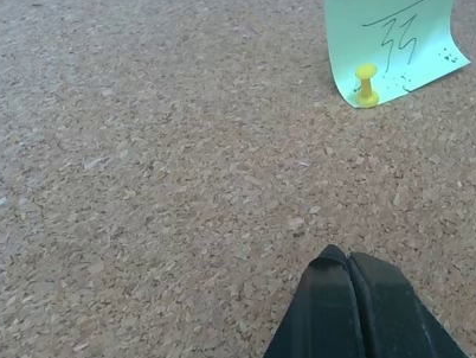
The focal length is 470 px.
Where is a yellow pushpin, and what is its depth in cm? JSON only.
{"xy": [368, 98], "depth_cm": 15.2}
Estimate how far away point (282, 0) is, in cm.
20.3
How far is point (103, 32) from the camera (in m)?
0.180
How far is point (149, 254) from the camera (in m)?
0.110
